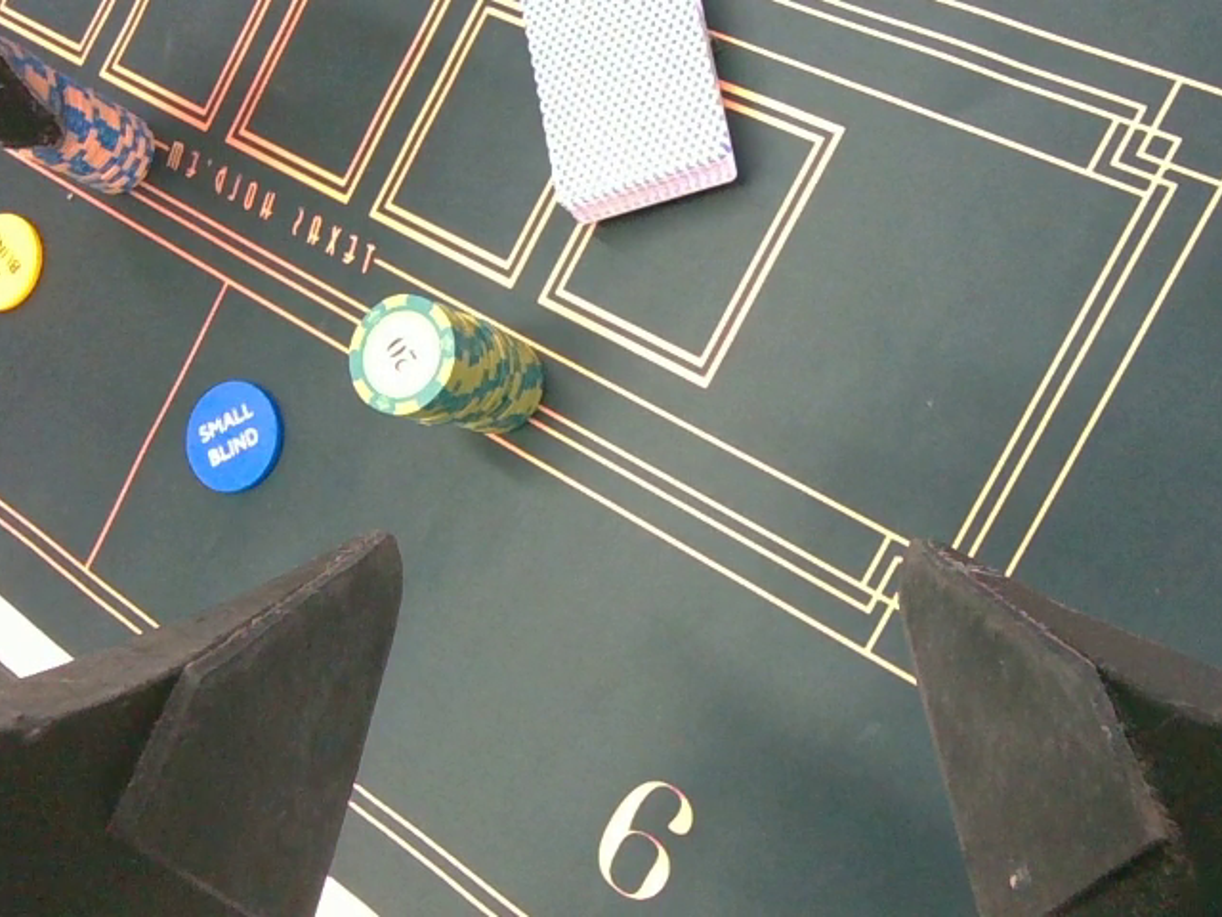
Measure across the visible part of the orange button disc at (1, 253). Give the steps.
Physical span ~ 5.1 cm
Edge pixels: (1, 213), (1, 312)
Span in the image = 312 - 213 = 99 px
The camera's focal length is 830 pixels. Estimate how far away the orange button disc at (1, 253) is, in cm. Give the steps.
Distance from the camera = focal length * physical span / span in the image = 830 * 5.1 / 99 = 42.8 cm
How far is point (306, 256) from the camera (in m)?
0.363
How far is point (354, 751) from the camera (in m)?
0.129
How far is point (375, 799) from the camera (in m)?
0.330
